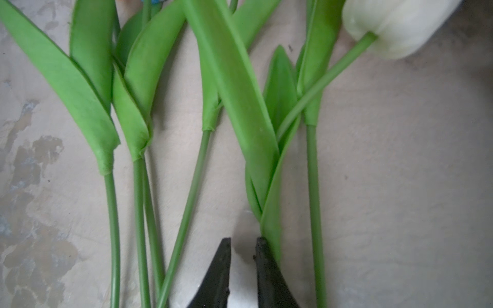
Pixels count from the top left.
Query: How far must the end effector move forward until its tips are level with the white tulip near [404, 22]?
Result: 17 mm
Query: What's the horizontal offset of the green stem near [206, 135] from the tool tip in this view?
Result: left 22 mm
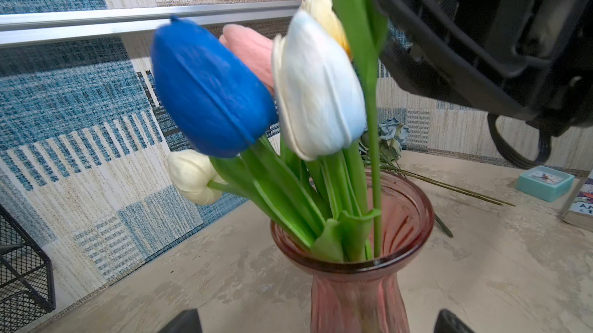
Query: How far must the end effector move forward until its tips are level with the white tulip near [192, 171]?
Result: 88 mm
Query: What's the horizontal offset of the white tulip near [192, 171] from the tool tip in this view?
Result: left 79 mm
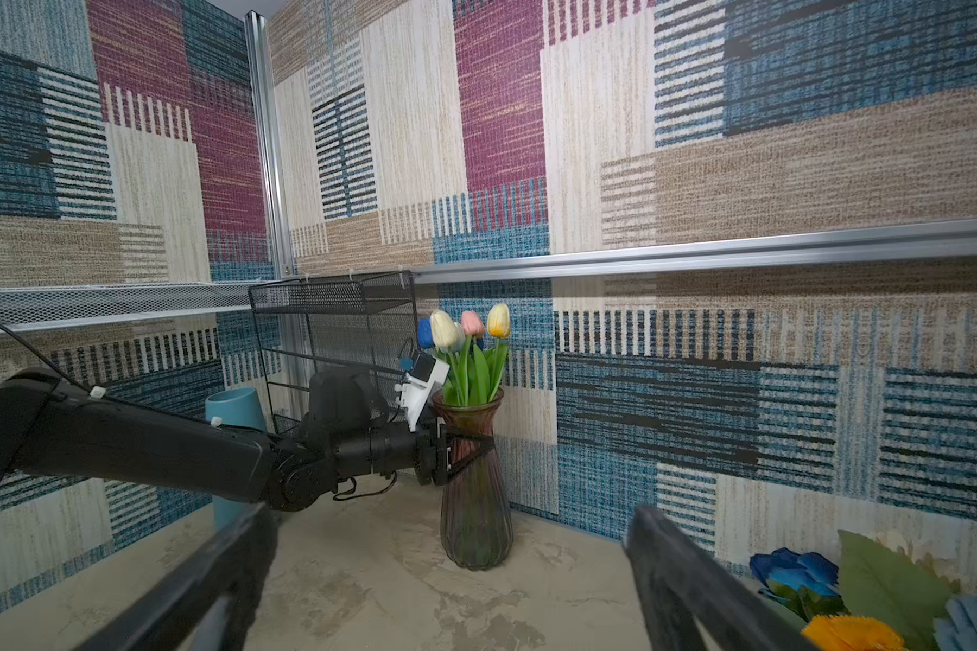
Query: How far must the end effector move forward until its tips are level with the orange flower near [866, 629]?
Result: 92 mm
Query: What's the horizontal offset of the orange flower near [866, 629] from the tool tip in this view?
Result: right 333 mm
